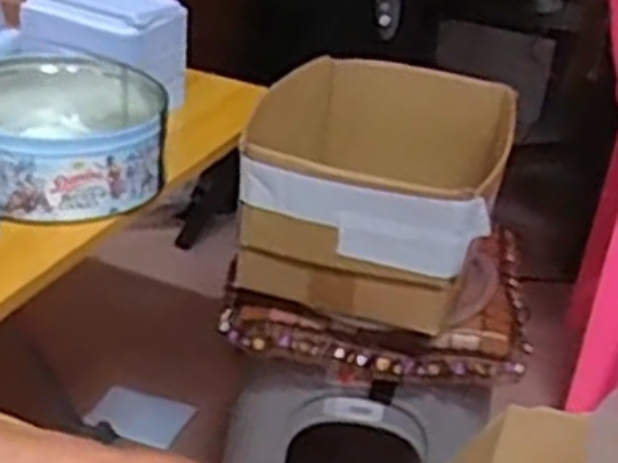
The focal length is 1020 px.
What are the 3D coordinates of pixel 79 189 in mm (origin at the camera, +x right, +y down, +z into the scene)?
(-175, -31, 779)

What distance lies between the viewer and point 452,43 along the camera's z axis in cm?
183.2

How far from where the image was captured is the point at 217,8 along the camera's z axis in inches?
64.93

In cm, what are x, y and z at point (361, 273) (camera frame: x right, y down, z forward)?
(4.6, 3.8, 89.1)

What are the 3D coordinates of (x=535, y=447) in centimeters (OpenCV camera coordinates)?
(15.7, 15.0, 69.7)

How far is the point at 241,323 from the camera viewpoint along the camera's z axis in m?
0.955

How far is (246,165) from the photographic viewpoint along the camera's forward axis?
0.884 meters

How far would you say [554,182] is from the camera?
1932 millimetres

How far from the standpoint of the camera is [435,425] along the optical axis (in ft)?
3.258

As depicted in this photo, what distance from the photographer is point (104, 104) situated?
0.925m

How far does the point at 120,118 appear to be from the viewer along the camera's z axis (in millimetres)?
936

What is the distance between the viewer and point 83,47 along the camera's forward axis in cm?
91.3
